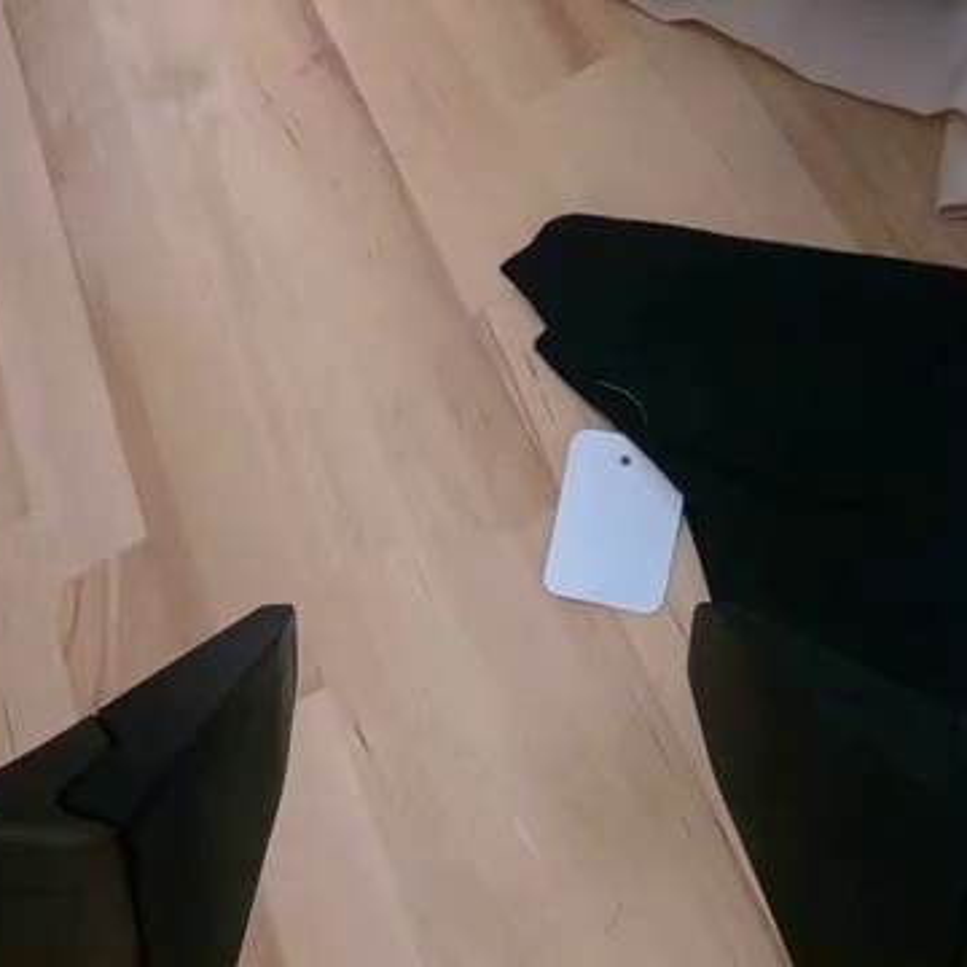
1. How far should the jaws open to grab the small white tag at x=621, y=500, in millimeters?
about 35 millimeters
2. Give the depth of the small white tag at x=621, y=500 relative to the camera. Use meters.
about 0.262 meters
